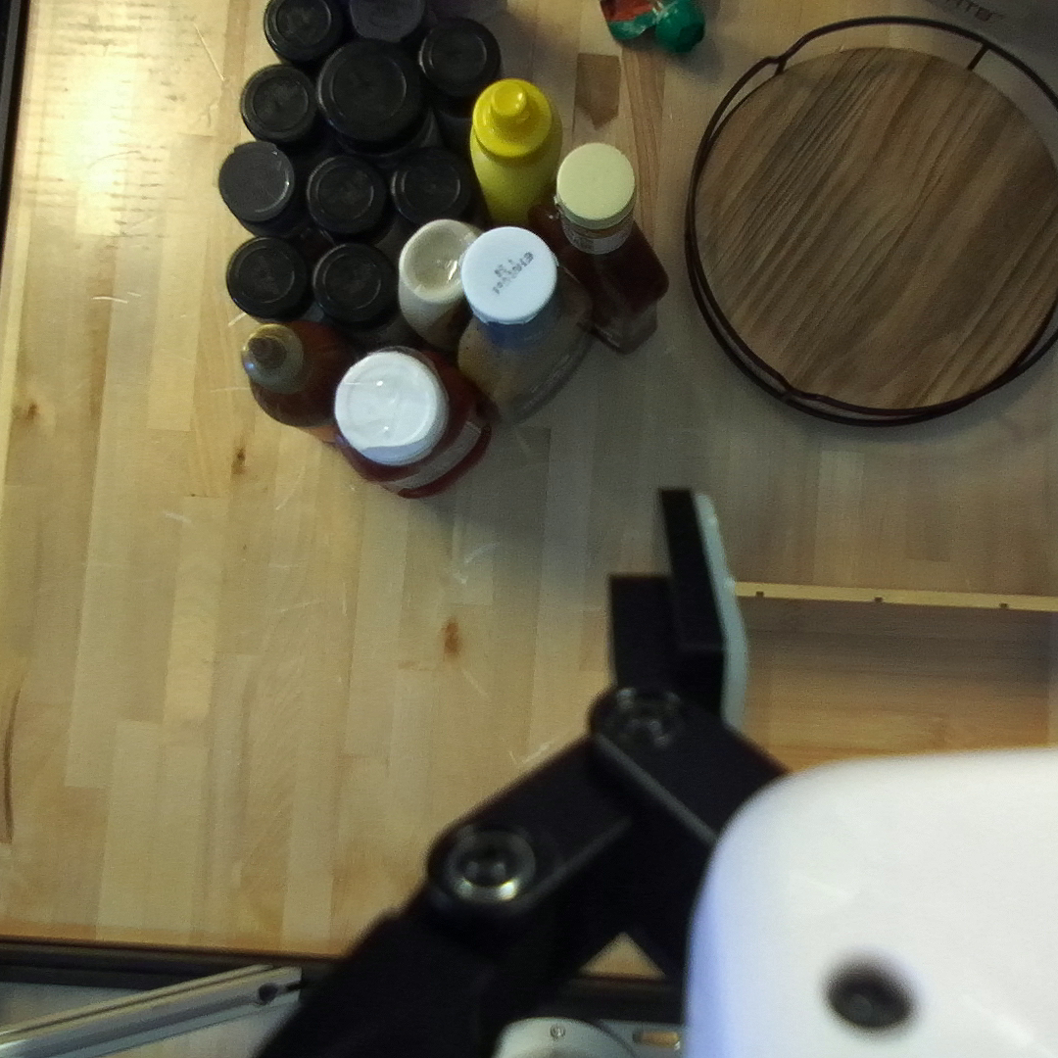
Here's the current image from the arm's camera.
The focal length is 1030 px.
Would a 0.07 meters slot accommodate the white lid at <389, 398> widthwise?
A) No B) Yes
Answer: B
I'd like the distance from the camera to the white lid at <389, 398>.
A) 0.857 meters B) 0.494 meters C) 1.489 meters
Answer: B
